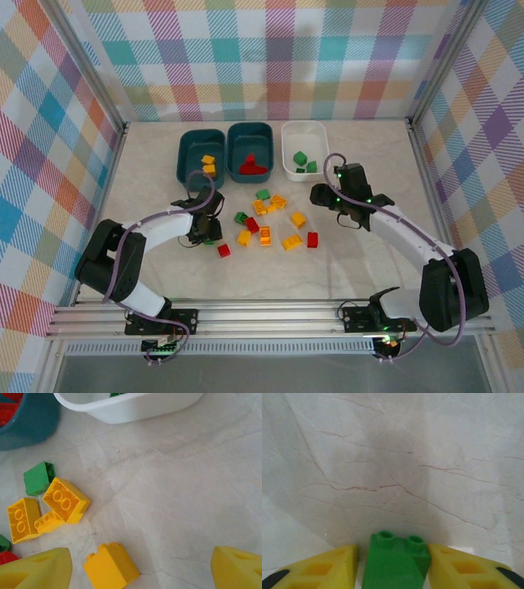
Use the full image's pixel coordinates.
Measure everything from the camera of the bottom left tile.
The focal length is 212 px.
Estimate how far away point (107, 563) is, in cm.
19.1
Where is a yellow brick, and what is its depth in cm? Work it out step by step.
Pixel: (110, 570)
Edges: (90, 581), (129, 556)
Apparent size = √((129 − 90)² + (581 − 556)²) = 46 px
True size ≈ 4.3 cm
Depth = focal length × true size / apparent size = 212 × 4.3 / 46 = 19.8 cm
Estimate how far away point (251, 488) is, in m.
0.18
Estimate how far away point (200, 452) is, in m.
0.21
